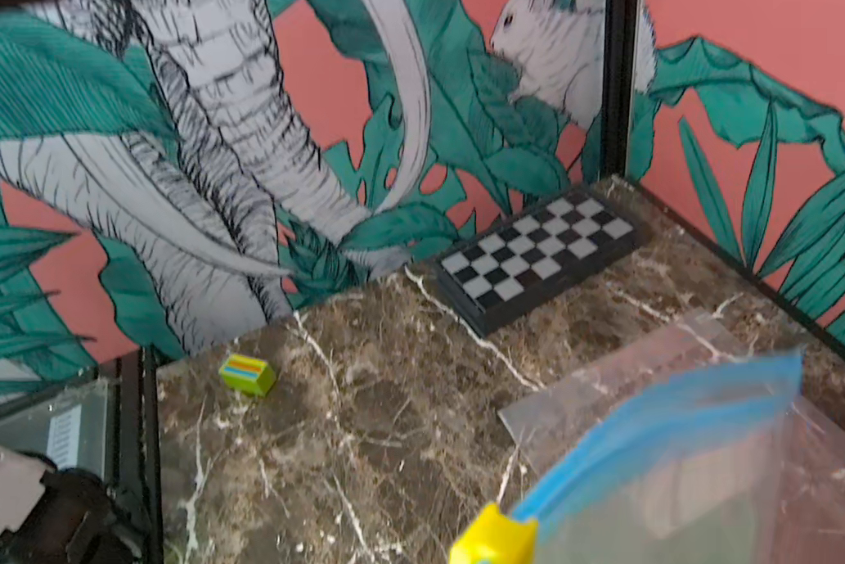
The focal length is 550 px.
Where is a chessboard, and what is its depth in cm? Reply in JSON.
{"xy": [505, 269], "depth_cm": 67.8}
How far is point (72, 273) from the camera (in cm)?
65.9
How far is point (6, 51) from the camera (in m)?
0.51
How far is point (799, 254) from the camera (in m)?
0.61
